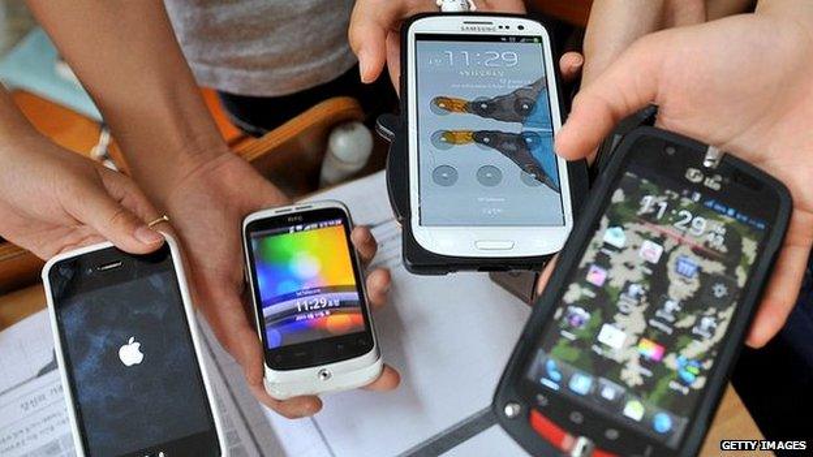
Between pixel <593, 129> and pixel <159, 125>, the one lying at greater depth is pixel <159, 125>.
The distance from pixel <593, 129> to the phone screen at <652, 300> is 2.3 in.
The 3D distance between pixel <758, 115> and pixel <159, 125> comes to 8.9 in.
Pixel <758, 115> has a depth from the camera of 15.5 in.
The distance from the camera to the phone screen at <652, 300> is 14.0 in.
